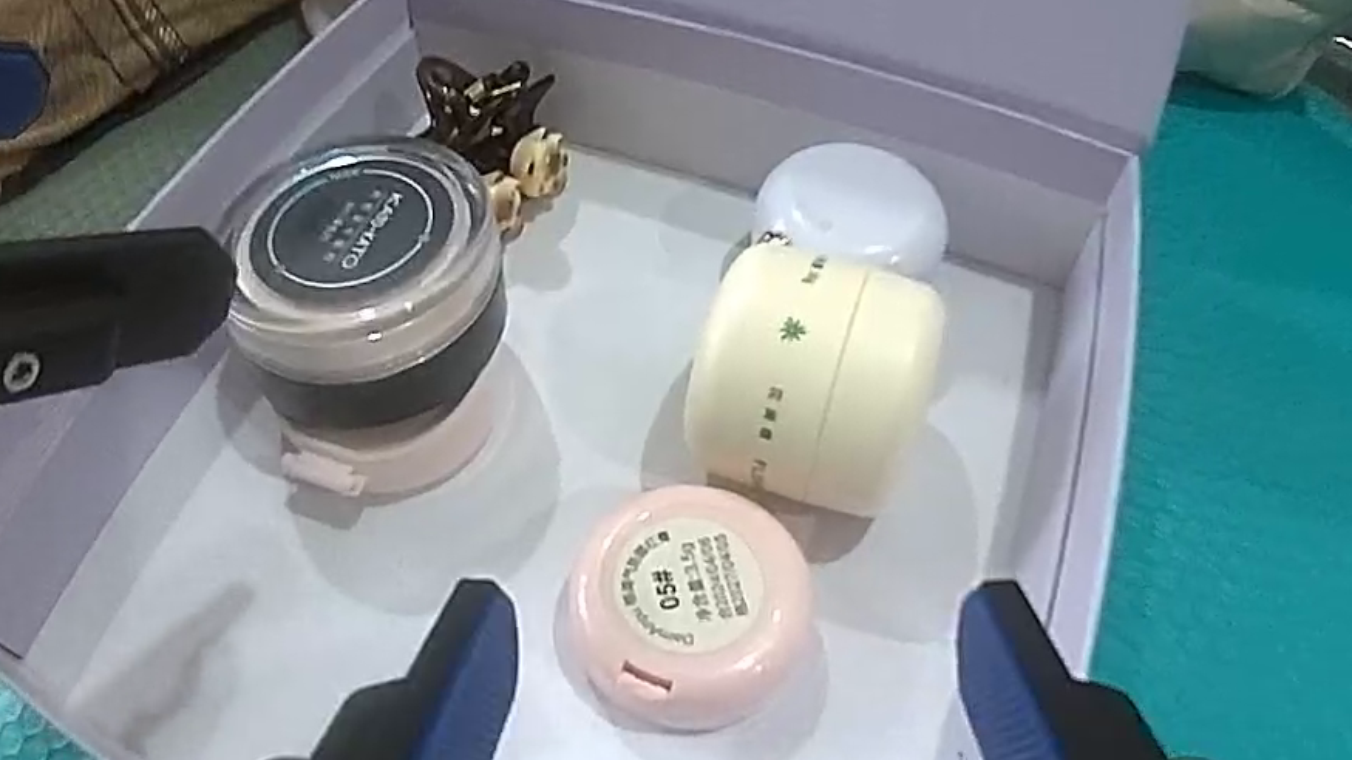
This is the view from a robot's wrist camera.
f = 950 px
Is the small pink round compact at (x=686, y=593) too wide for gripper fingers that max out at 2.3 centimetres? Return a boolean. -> true
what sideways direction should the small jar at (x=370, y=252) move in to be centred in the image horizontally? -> right
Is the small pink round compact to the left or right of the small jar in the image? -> right
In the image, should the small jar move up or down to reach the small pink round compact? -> down
